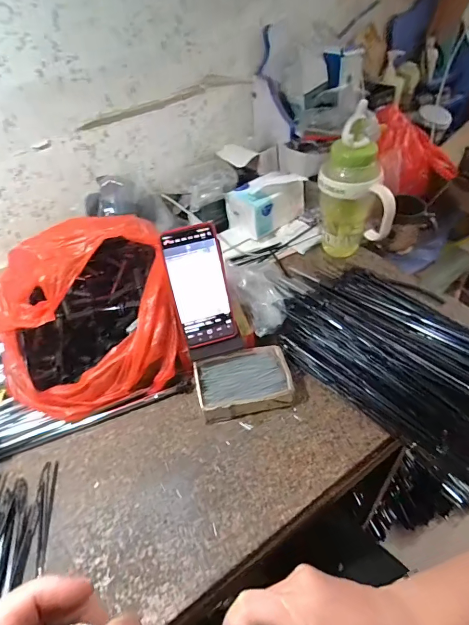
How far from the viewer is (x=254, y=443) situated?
495 mm

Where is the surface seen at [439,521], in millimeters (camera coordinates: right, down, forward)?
(579, 592, 1062)

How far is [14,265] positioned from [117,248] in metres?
0.180

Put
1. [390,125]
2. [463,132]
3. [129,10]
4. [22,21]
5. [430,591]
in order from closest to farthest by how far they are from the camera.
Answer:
[430,591]
[22,21]
[129,10]
[390,125]
[463,132]

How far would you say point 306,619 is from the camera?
210mm

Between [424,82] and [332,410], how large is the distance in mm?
1104

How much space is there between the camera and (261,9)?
773mm

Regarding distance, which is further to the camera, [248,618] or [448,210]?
[448,210]

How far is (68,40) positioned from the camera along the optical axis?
59.9cm

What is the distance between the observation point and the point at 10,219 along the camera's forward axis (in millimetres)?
708

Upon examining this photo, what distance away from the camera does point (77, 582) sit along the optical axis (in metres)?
0.165

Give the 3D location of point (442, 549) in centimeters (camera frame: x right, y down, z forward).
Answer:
(57.6, 65.6, 104.1)

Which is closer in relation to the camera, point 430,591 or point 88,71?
point 430,591

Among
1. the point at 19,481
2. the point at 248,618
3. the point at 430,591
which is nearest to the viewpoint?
the point at 248,618

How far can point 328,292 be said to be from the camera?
606 millimetres

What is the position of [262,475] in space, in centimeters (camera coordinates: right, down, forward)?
(3.4, 20.2, 46.5)

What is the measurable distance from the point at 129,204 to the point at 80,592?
635 mm

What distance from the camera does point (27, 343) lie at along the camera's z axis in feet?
1.795

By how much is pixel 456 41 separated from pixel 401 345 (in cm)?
105.1

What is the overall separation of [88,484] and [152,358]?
0.579 ft

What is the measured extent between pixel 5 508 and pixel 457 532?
44.90 inches

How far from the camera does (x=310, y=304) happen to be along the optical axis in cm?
59.7

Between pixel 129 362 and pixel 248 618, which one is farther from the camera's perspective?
pixel 129 362
